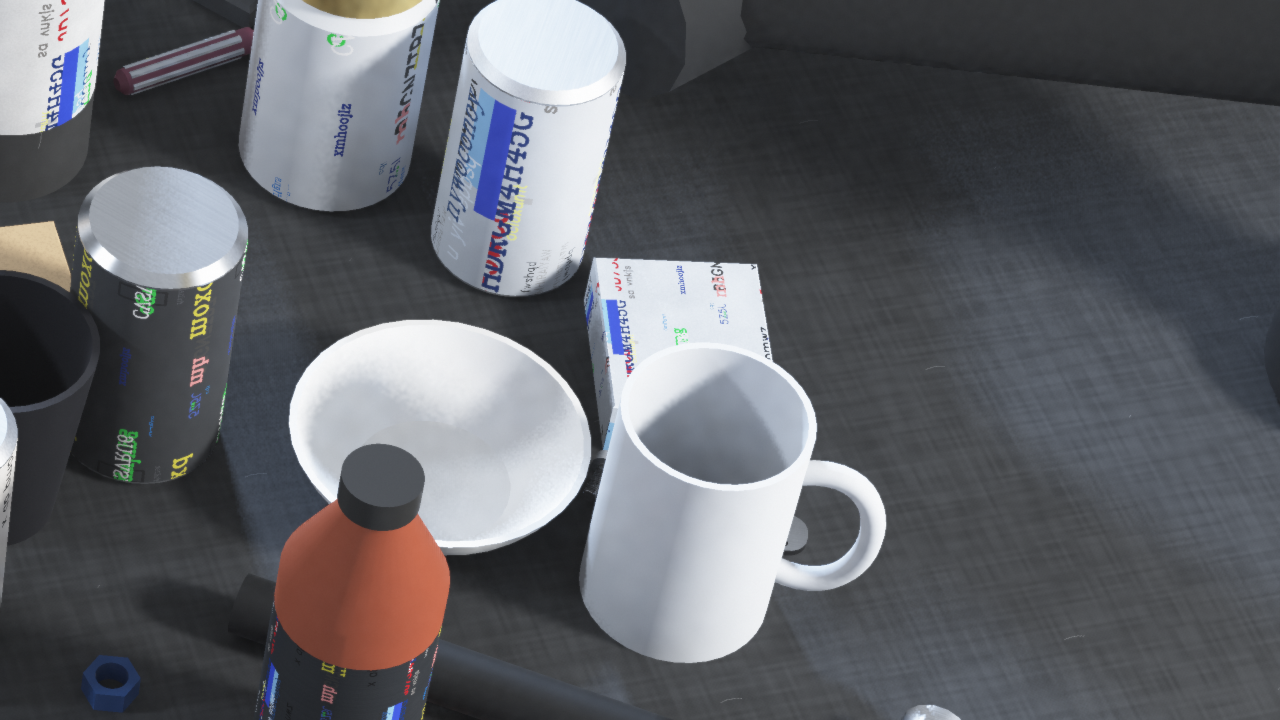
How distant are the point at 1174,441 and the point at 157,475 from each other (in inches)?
17.22

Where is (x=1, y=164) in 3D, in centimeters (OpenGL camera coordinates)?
(-26.7, 8.2, -192.7)

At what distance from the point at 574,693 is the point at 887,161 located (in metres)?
0.372

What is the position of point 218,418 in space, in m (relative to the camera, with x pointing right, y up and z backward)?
(-0.169, -0.024, -1.850)

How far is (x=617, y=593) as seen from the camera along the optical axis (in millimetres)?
1818

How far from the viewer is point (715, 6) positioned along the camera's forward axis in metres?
1.909

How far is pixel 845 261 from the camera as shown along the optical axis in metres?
2.002

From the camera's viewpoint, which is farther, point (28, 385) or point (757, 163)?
point (757, 163)

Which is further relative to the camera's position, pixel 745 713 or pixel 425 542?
pixel 745 713

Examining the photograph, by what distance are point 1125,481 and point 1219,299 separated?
125 millimetres

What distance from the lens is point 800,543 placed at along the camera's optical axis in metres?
1.882

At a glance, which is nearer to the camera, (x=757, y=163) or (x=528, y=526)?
(x=528, y=526)

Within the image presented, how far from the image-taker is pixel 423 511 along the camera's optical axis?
1859 mm

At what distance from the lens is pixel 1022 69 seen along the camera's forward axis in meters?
1.895

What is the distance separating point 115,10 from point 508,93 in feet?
0.815

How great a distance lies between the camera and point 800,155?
2.043 meters

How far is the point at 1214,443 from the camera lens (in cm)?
196.4
